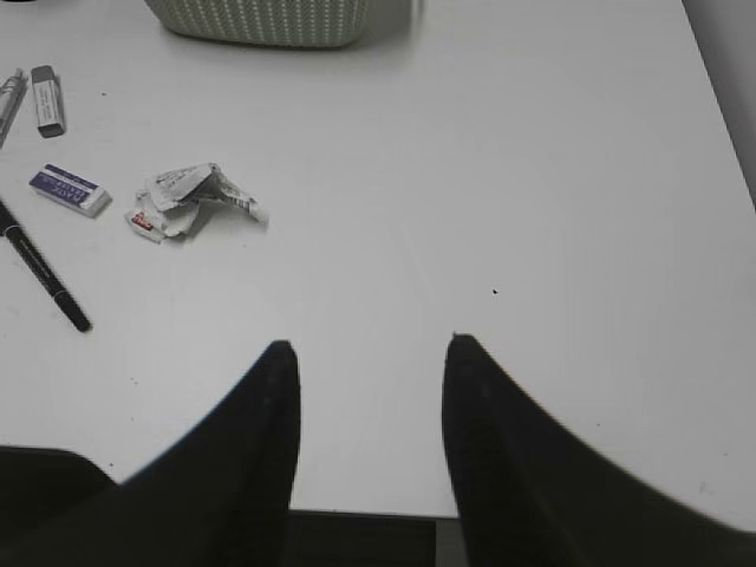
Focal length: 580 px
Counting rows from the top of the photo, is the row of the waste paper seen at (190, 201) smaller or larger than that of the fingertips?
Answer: The row number is smaller for the waste paper seen at (190, 201).
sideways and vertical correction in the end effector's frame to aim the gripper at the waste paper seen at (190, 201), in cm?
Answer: Move the gripper 11.2 centimeters to the left and 4.4 centimeters down.
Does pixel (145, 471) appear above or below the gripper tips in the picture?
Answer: Pixel (145, 471) appears below the gripper tips in the picture.
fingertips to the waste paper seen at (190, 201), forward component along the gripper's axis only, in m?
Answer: Approx. 0.255 meters.
